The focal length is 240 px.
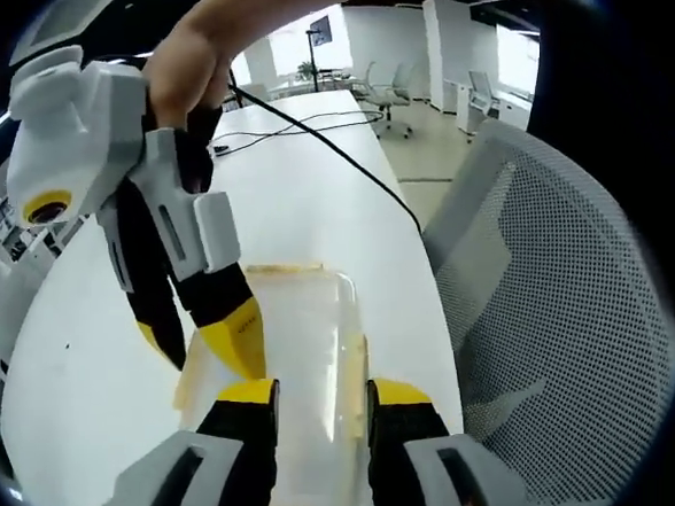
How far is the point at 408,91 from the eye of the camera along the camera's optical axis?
7.790 ft

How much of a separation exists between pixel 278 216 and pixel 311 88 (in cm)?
272.2

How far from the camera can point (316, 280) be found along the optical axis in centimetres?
26.4

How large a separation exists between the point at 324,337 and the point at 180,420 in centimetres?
16.8

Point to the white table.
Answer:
[307,180]

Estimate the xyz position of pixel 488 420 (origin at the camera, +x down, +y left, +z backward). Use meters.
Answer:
(0.150, -0.143, -0.151)

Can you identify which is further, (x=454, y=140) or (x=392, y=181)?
(x=454, y=140)

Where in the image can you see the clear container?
[307,364]

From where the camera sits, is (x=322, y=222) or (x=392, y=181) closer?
(x=322, y=222)

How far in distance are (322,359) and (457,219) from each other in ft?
0.680

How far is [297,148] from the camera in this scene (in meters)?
0.578

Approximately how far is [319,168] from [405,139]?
2.756 meters

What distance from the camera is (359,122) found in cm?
71.4

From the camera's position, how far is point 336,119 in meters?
0.763

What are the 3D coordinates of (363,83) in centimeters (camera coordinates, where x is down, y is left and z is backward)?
(-228.7, -37.5, -267.6)

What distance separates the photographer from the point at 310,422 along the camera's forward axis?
0.520 ft

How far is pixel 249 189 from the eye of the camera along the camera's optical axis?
44.1 cm

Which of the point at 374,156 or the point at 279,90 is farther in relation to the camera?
the point at 279,90

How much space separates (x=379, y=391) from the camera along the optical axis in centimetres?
9.4
